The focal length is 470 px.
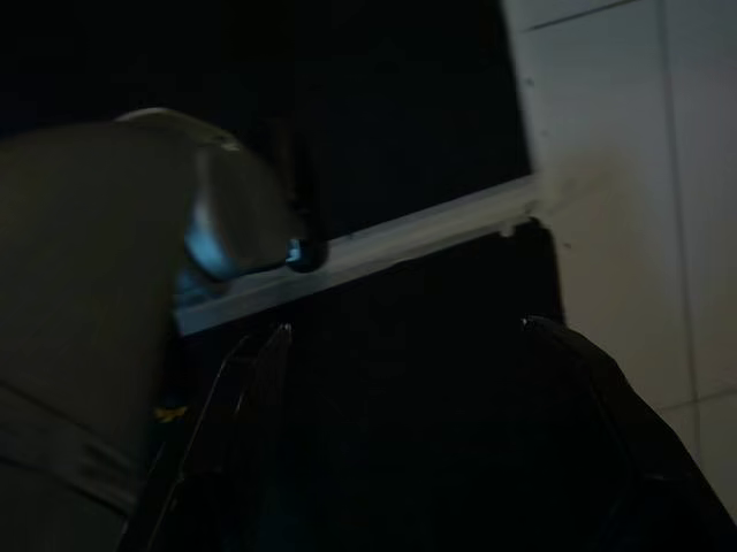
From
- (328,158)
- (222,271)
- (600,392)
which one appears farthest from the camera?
(328,158)

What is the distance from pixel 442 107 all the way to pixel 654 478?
0.59 metres

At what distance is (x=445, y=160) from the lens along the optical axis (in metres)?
0.62

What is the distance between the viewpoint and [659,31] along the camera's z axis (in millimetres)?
630

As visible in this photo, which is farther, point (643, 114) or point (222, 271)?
point (643, 114)

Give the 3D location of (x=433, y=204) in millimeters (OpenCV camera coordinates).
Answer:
(87, -87, 625)

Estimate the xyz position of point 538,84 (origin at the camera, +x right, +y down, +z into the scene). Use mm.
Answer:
(225, -244, 620)

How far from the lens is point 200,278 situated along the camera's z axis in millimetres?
263

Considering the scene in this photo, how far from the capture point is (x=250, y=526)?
80mm

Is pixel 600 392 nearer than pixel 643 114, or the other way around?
pixel 600 392

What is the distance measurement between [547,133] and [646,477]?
0.63 m

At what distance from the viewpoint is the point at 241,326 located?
62.6 cm

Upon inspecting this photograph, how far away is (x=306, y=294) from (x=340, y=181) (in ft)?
0.51

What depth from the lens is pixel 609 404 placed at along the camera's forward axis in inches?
3.05

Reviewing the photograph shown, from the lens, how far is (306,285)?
0.63 meters

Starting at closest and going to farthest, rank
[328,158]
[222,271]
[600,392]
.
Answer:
[600,392] → [222,271] → [328,158]

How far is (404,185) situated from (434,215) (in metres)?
0.06

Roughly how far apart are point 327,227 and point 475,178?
205mm

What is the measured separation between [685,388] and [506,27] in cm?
60.8

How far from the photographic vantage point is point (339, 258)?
625 mm

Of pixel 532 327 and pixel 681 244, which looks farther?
pixel 681 244

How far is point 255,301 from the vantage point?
624mm

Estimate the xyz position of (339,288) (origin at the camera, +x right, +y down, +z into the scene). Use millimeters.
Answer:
(-39, 25, 629)
